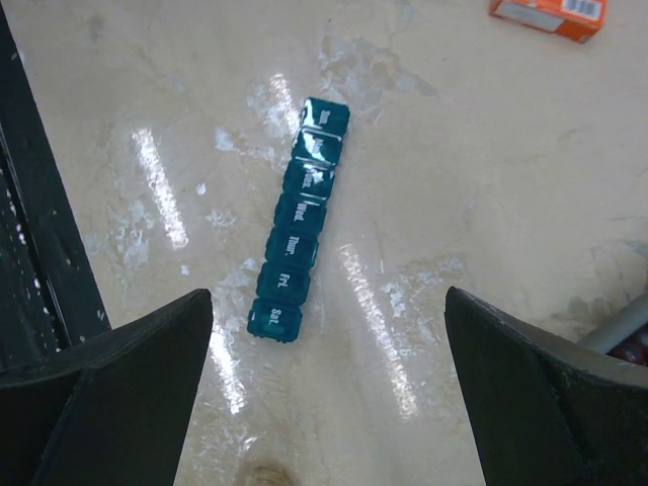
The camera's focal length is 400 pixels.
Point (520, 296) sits 34 cm from the camera.
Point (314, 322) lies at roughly 33 cm from the camera.
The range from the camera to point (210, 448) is 31 cm.
